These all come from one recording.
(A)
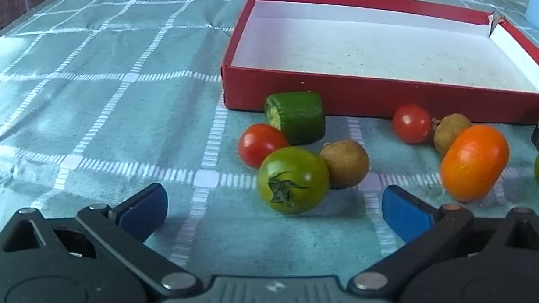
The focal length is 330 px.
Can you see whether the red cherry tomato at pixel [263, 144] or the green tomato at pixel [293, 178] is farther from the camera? the red cherry tomato
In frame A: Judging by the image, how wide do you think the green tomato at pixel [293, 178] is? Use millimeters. around 34 millimeters
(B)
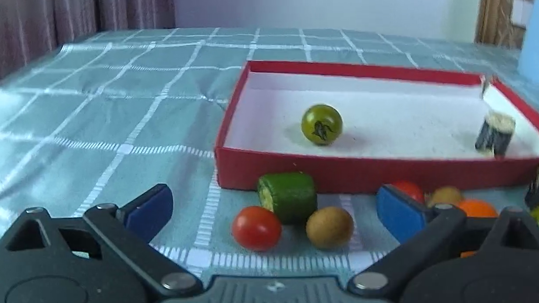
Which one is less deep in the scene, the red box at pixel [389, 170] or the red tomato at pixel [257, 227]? the red tomato
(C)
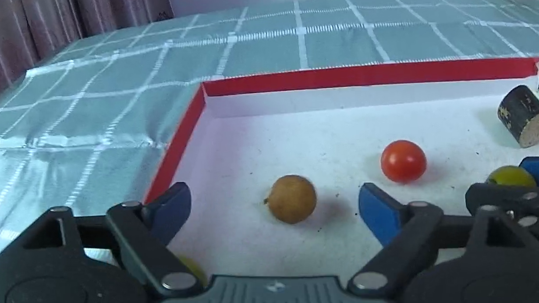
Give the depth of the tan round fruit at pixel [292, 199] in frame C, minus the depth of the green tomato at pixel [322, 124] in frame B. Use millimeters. -99 millimeters
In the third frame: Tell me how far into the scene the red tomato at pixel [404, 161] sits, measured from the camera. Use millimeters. around 174 millimeters
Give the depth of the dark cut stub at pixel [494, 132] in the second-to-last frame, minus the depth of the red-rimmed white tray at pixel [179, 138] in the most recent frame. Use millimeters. 41 millimeters
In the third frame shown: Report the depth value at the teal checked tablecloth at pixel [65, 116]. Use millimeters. around 310 millimeters
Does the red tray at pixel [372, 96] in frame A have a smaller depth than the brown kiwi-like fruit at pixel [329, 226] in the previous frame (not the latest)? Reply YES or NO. NO
